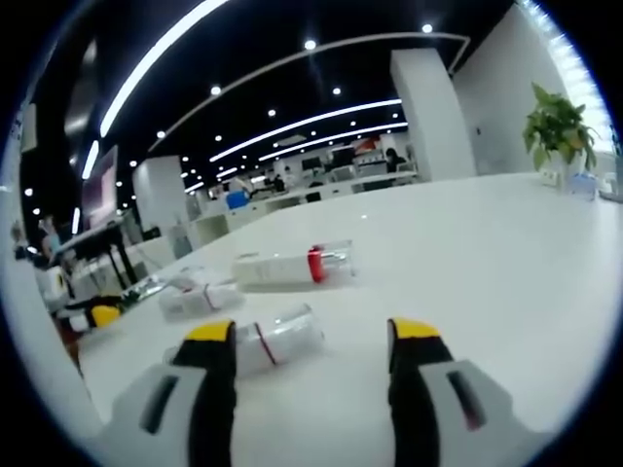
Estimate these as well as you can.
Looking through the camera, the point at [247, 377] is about 4.4 inches away.
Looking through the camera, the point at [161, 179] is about 137.9 inches away.
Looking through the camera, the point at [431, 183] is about 32.4 inches away.
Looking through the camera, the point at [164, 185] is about 140.3 inches away.
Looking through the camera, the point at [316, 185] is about 142.5 inches away.
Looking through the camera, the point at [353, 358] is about 4.5 inches away.
